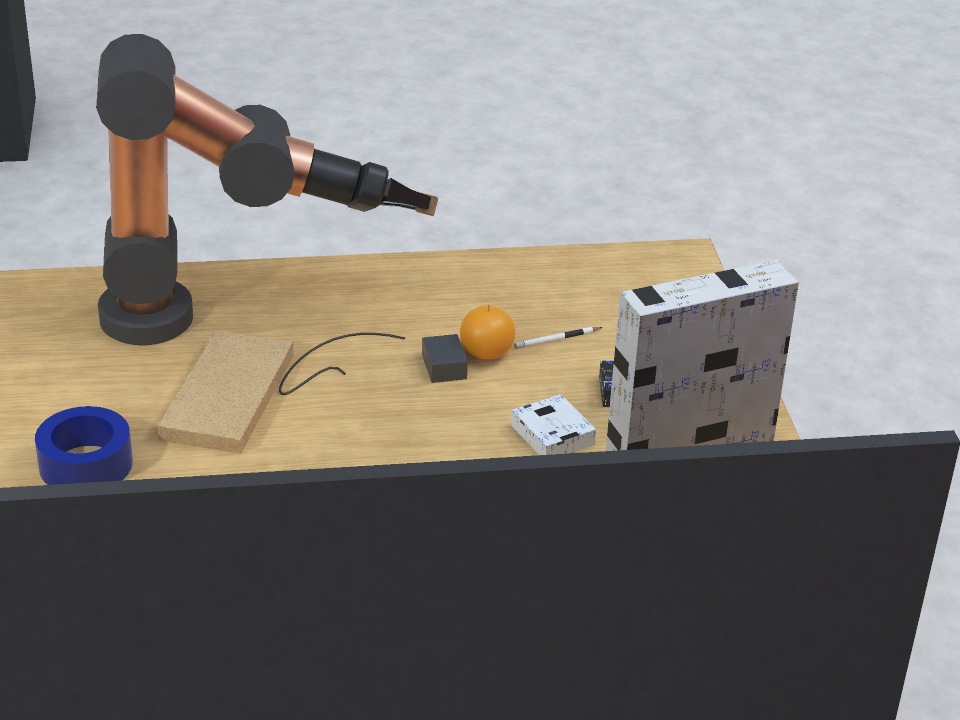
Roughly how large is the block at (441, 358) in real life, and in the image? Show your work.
Real span ≈ 5.5 cm
Opposite edges: (424, 360), (465, 356)
Apparent span = √((465 - 424)² + (360 - 356)²) = 41 px
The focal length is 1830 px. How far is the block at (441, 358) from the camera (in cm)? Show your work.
Depth = focal length × real span / apparent span = 1830 × 5.5 / 41 = 245.5 cm
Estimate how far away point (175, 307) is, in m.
2.506
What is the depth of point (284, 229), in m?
3.961
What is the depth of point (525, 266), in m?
2.684
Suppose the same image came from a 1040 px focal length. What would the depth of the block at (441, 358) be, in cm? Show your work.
Depth = focal length × real span / apparent span = 1040 × 5.5 / 41 = 139.5 cm
